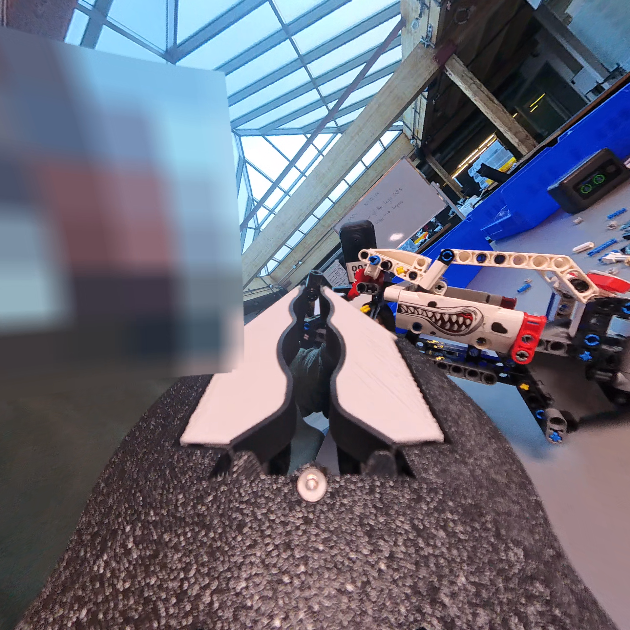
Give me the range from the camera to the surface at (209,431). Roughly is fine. That's 7 centimetres.
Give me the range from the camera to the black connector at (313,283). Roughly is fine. That's 14 centimetres.
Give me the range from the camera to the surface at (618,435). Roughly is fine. That's 13 centimetres.
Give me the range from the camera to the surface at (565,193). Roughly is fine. That's 42 centimetres.
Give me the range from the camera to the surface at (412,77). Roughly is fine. That's 469 centimetres.
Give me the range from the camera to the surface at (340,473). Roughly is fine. That's 28 centimetres.
